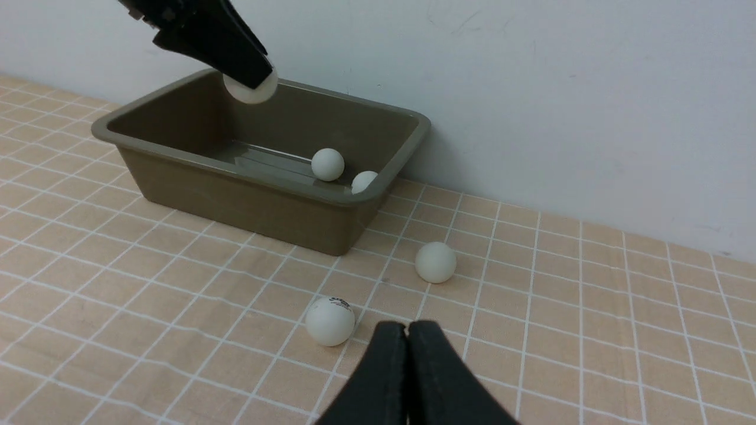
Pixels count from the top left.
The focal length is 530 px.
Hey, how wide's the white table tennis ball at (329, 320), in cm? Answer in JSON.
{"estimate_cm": 3.9}

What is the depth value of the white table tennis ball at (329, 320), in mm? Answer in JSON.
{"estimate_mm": 425}

